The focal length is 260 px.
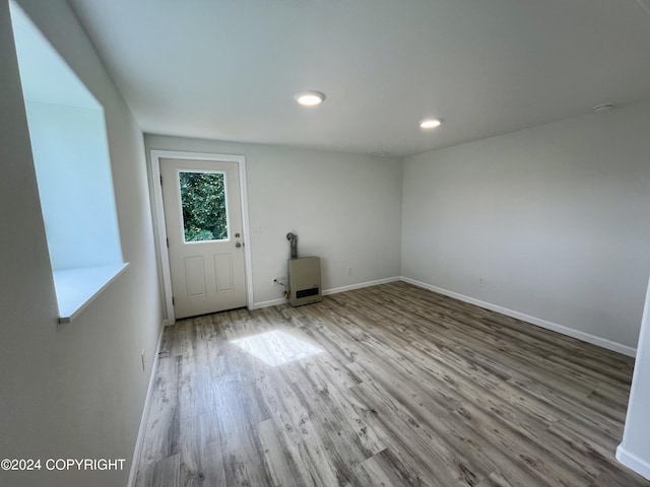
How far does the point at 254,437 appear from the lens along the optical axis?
167 centimetres

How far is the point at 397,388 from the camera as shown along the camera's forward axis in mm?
2094

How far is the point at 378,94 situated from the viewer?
2.00m

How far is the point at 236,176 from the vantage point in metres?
3.47

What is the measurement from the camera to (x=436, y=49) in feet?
4.70

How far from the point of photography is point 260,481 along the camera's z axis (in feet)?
4.58

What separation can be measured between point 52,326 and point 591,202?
3.94m

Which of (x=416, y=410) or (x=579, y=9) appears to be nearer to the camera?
(x=579, y=9)

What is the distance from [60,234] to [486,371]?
3044 mm

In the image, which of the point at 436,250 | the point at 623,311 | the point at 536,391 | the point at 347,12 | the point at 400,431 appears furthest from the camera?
the point at 436,250

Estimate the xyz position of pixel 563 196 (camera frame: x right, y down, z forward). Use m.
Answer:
(2.52, -0.50, 2.80)

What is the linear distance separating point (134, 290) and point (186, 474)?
1135 millimetres

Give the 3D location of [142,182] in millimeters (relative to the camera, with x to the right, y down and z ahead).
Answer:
(-1774, -598, 2576)

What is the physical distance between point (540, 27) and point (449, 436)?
2.29 meters

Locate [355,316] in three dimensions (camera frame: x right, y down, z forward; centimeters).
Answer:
(41, 95, 348)

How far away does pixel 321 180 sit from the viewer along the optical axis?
4.05 m

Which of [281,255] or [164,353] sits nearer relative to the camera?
[164,353]

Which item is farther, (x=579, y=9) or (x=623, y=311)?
(x=623, y=311)

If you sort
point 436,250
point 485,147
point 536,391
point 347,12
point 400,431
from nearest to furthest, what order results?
point 347,12 < point 400,431 < point 536,391 < point 485,147 < point 436,250

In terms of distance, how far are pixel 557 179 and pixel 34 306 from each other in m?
3.98

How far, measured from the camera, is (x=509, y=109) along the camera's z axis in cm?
236

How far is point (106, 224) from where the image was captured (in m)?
1.39

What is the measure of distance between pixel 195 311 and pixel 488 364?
132 inches
